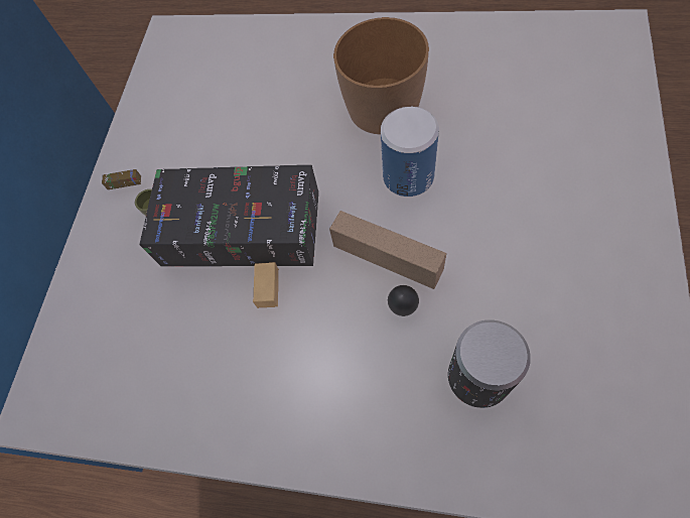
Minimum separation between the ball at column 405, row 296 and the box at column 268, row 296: 14.7 cm
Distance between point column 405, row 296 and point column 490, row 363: 14.8 cm
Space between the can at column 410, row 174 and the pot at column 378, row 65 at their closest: 3.6 cm
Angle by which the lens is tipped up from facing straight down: 26 degrees
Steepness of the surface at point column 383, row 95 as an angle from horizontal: 88 degrees
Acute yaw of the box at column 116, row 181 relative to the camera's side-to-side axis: 7 degrees
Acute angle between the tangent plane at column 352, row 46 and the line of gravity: 3 degrees
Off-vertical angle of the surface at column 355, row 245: 1 degree
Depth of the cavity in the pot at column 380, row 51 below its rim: 10.3 cm
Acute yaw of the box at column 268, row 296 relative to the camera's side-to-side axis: 88 degrees
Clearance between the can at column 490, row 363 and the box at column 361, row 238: 8.8 cm
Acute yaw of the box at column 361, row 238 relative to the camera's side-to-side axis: 28 degrees
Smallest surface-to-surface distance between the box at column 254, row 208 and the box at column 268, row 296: 0.5 cm
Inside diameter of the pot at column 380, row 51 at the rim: 12.4 cm
